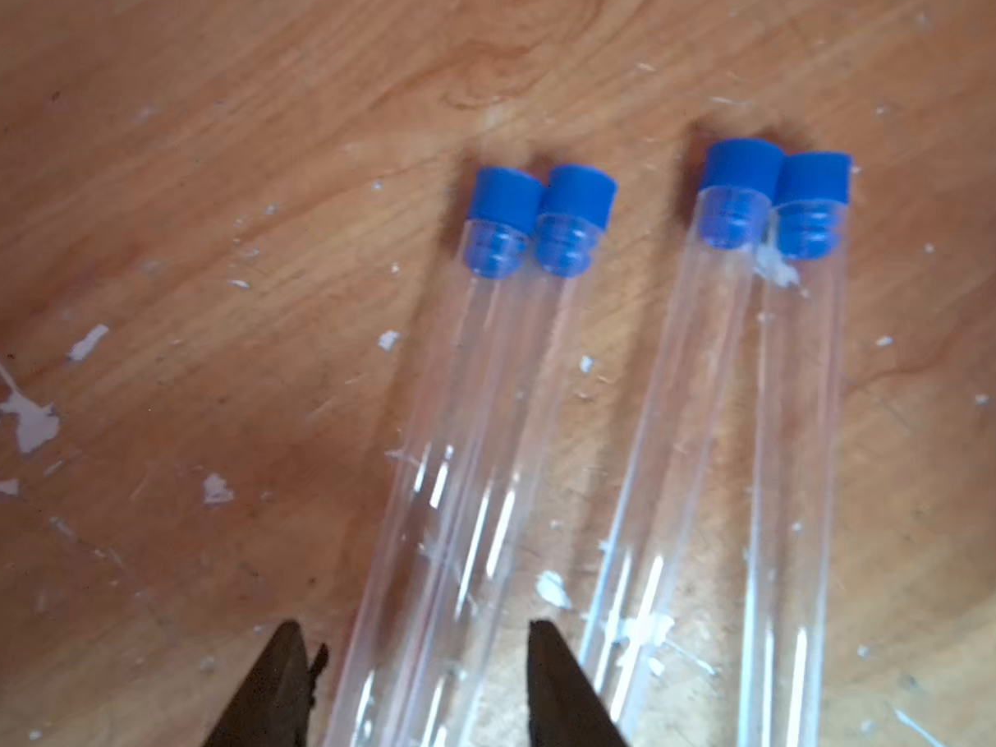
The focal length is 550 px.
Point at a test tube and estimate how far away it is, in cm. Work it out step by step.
Location: (801, 296)
Endpoints: (753, 497), (832, 502)
Span in pixels = √((832 − 753)² + (502 − 497)²) = 79 px
True span ≈ 1.9 cm
Distance from the camera = focal length × true span ÷ span in pixels = 550 × 1.9 ÷ 79 = 13.2 cm
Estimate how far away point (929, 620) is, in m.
0.130
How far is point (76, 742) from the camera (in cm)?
12.0
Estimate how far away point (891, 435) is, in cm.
13.3
